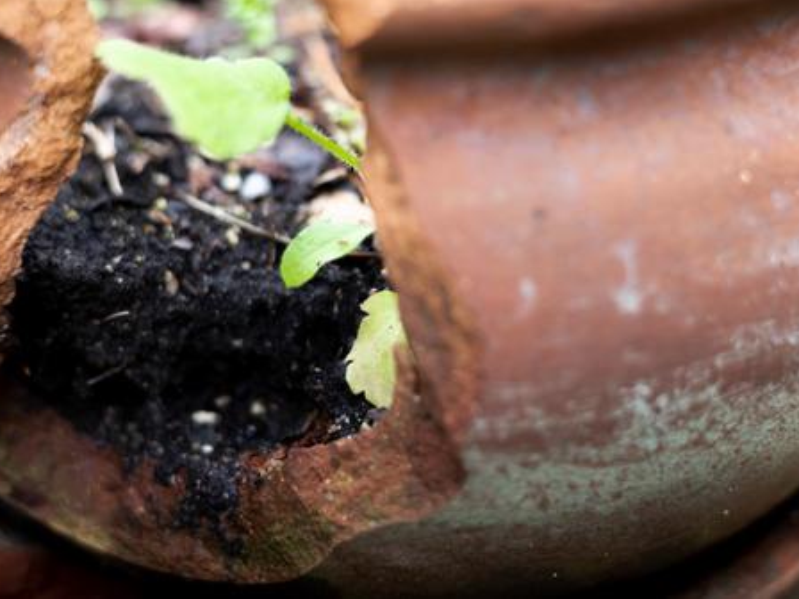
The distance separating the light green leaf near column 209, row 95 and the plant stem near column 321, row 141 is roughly 1.7 inches.
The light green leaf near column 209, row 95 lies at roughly 7.7 inches from the camera.
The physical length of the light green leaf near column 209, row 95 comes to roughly 1.4 inches.
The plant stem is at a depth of 9.3 inches.
